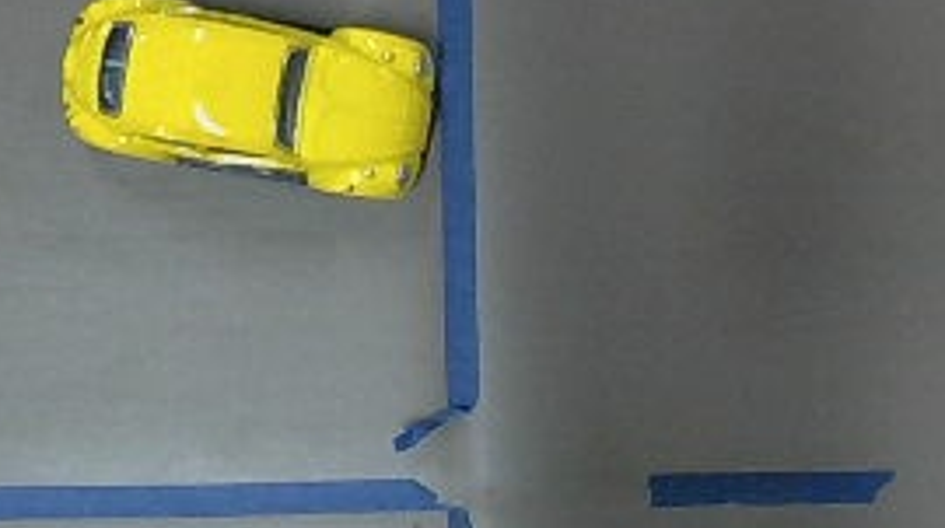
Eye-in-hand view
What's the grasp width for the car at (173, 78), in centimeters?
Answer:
4.4
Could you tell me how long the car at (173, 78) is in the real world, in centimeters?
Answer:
10.7
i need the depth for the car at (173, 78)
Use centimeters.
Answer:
45.2
